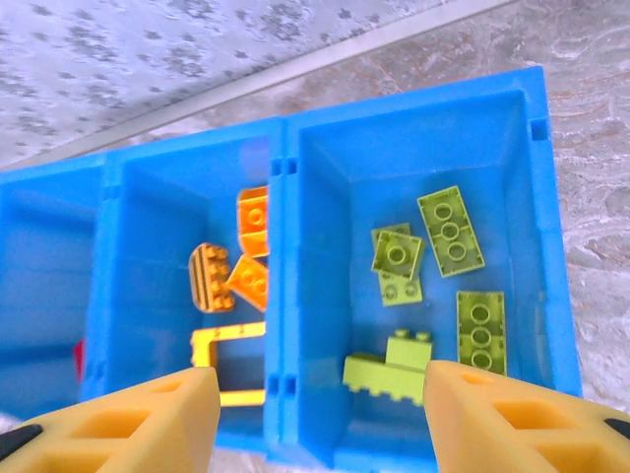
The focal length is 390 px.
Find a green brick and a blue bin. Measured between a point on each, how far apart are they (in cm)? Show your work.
Green brick: at (445, 216), depth ≈ 29.8 cm
Blue bin: at (101, 231), depth ≈ 29.9 cm
Offset in the image plane ≈ 26.9 cm
Depth offset = 29.9 − 29.8 = 0.1 cm
Total distance = √(offset in the image plane² + depth offset²) = √(26.9² + 0.1²) = 26.9 cm
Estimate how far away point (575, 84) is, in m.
0.298
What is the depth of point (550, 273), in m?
0.187
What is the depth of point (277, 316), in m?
0.234
